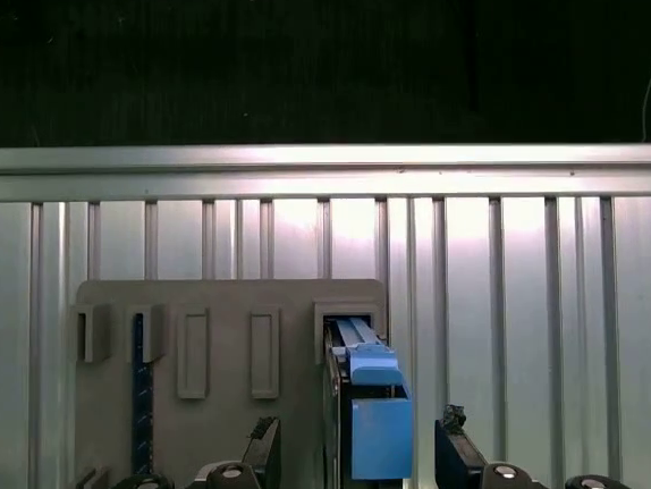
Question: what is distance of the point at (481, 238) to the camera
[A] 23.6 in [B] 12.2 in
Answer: B

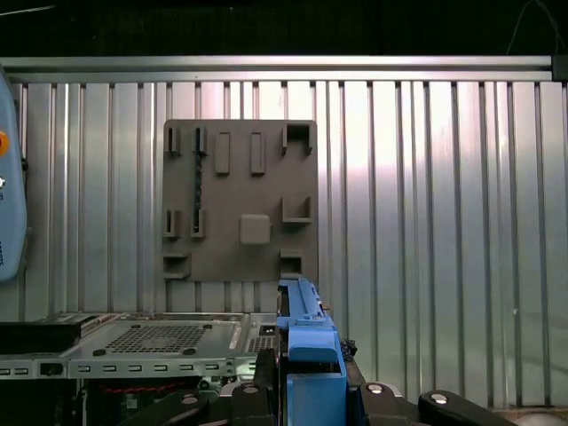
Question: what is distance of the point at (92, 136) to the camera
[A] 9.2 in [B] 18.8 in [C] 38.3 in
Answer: B

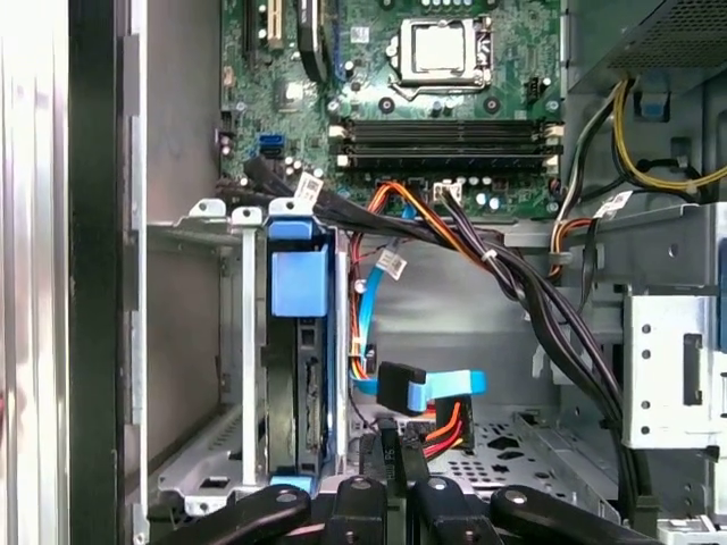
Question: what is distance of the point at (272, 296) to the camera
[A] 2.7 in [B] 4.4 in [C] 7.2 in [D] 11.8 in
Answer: C

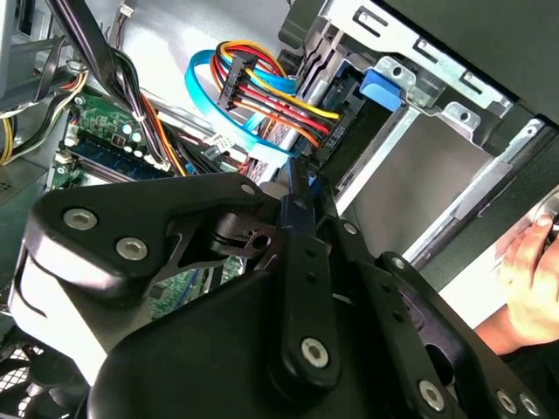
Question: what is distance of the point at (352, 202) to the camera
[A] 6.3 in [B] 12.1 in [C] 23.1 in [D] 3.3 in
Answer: B

